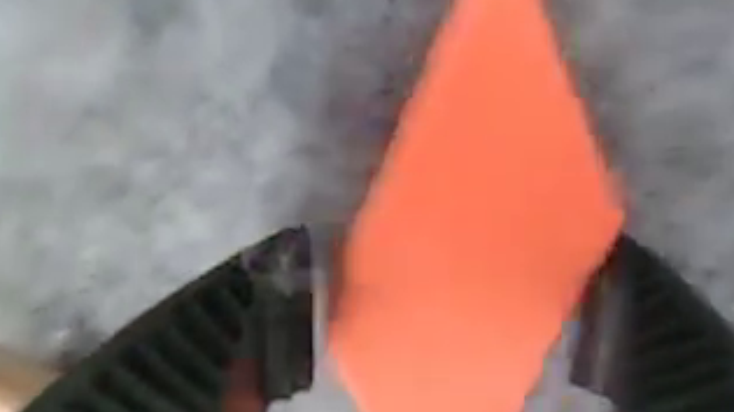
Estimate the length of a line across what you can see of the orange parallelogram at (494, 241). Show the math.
Real size ≈ 2.4 cm
Edge pixels: (374, 186), (583, 283)
Size in pixels = sqrt((583 - 374)^2 + (283 - 186)^2) = 230 px
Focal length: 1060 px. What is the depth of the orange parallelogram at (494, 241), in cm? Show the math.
Depth = focal length * real size / size in pixels = 1060 * 2.4 / 230 = 11.1 cm
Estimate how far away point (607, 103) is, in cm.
11.3
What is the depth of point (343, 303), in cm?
11.1
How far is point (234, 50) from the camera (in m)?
0.112
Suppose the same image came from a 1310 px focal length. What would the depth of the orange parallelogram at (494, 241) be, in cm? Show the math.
Depth = focal length * real size / size in pixels = 1310 * 2.4 / 230 = 13.7 cm
